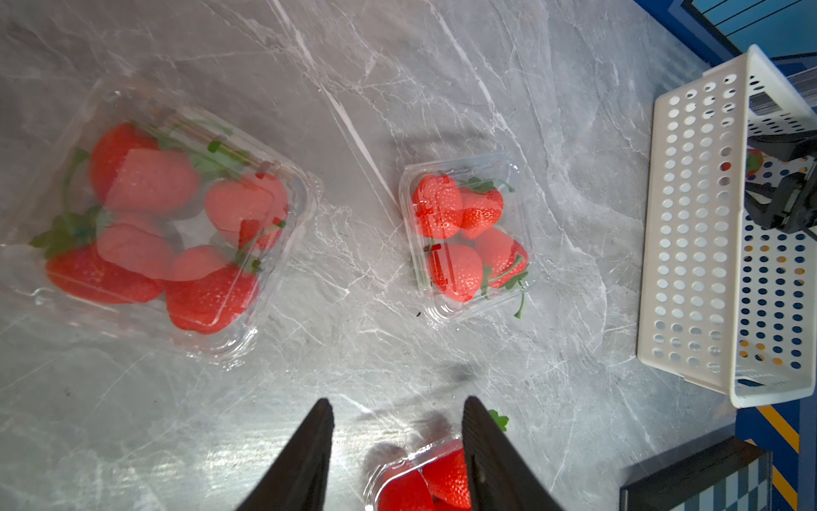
How far is the container @ (154, 183) from me, looking through this camera? No need to be exact.
Answer: ~126 millimeters.
Estimate the true distance between the container @ (154, 183) and the strawberry @ (435, 199). No need to be exact.
Answer: ~145 millimeters.
Do you know how wide the strawberry @ (435, 199) is? No need to be exact.
Answer: ~34 millimeters.
Depth of the strawberry @ (435, 199) from the viewer? No need to be exact.
Answer: ~188 millimeters.
